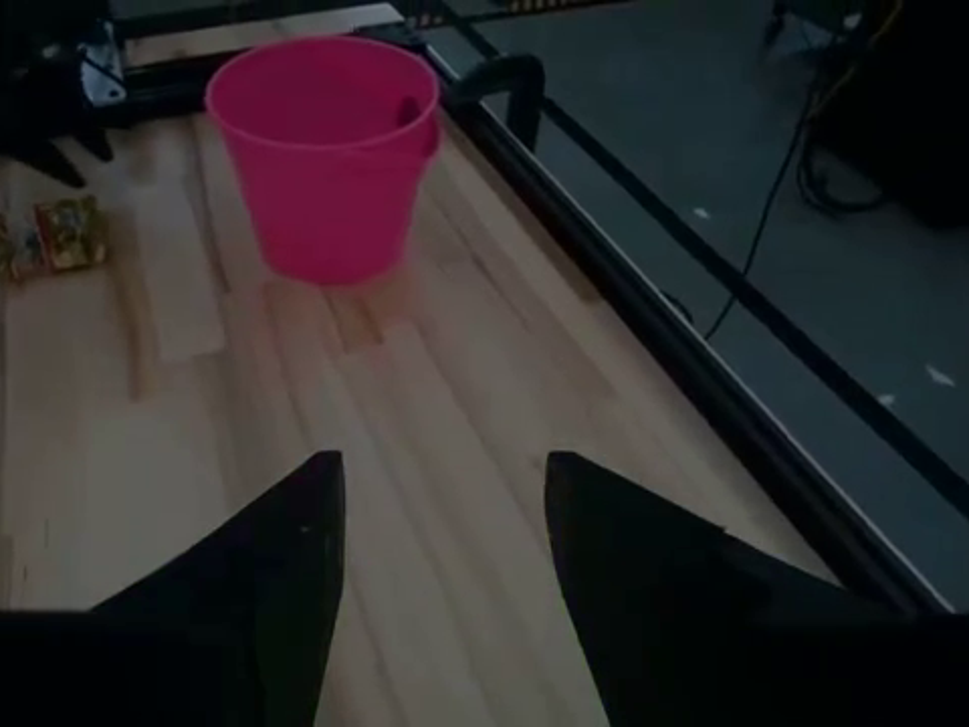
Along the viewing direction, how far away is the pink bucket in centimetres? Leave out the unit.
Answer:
47.4
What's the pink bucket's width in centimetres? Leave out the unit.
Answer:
12.8
